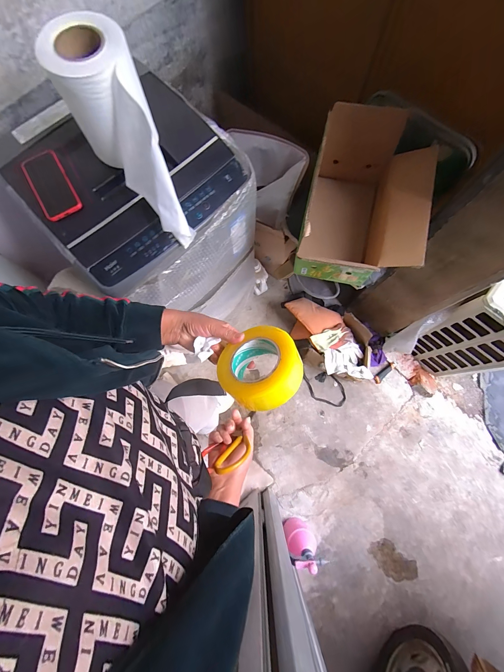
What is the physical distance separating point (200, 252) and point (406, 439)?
1.351 m

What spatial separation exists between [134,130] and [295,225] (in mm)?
583

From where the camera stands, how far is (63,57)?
1.535 ft

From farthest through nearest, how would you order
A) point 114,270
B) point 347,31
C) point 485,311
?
1. point 347,31
2. point 485,311
3. point 114,270

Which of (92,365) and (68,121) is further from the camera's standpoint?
(68,121)

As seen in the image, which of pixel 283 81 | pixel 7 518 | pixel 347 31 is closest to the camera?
pixel 7 518

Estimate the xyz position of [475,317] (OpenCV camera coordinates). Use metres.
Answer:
(0.802, -0.066, 0.963)

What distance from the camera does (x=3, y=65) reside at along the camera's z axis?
2.157ft

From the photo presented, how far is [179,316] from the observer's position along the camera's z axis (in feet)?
1.532

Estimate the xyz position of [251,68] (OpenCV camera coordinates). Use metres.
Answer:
(-0.004, -1.081, 1.085)

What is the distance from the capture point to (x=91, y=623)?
16.4 centimetres

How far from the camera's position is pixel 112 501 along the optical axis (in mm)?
204

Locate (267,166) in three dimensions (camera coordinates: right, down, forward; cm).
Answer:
(6.2, -65.6, 104.1)

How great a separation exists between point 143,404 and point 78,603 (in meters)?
0.154

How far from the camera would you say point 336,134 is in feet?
2.644

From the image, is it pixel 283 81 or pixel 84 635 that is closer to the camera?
pixel 84 635

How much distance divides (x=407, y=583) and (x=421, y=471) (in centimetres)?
49.8

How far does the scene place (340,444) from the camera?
52.28 inches

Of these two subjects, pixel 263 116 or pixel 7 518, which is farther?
pixel 263 116

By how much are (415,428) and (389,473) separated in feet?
0.857

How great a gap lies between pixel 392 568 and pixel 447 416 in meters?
0.766

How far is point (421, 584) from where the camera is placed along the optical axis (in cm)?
123.0

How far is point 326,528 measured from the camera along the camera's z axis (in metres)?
1.272
